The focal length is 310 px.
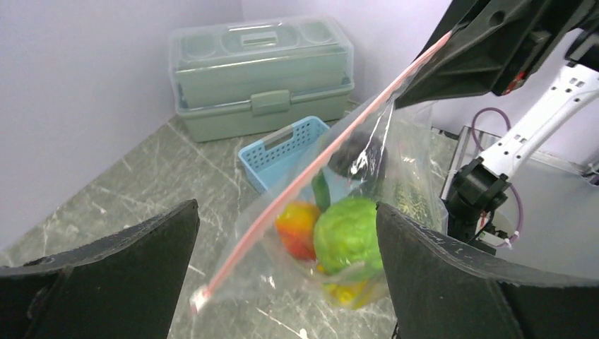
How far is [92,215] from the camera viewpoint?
2.090ft

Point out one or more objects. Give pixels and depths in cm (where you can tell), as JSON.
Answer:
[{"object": "zipper", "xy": [311, 169]}, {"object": "lime-green fruit", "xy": [346, 236], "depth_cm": 25.0}]

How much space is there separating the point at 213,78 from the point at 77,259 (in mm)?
622

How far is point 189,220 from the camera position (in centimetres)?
13.8

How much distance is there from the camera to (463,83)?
0.234 metres

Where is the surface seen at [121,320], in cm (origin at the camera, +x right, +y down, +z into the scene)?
(-5.0, 4.2, 8.5)

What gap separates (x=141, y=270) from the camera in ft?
0.313

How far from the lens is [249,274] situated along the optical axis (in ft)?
1.835

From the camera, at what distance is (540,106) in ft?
1.552

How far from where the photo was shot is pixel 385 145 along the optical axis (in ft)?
0.800

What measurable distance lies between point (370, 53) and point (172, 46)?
1.632 feet

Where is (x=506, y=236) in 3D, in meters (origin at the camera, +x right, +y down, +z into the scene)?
(0.413, 0.130, 0.601)

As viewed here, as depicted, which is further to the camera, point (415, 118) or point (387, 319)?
point (387, 319)

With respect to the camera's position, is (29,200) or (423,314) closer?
(423,314)

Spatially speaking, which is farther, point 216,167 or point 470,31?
point 216,167

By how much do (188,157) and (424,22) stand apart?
2.102ft

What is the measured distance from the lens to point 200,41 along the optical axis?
2.257ft

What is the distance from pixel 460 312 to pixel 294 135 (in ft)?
2.132
